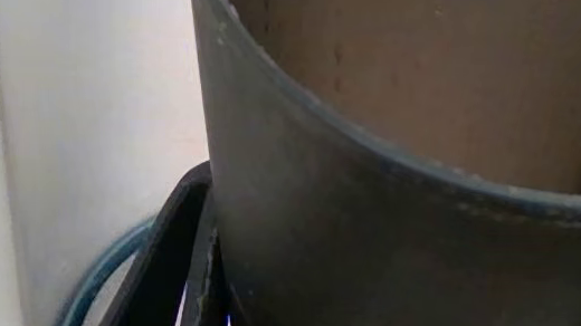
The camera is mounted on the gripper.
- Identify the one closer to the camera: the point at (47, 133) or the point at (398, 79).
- The point at (47, 133), I think.
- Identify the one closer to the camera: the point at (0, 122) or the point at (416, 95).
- The point at (0, 122), I think.
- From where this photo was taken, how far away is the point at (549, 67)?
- Looks like 15.5 centimetres.
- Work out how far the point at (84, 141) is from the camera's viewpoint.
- Roughly 14.6 centimetres from the viewpoint.
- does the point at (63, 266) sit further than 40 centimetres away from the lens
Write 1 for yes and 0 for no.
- 0
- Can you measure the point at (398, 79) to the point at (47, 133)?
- About 8.0 centimetres.
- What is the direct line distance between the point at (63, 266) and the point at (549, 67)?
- Roughly 11.3 centimetres.
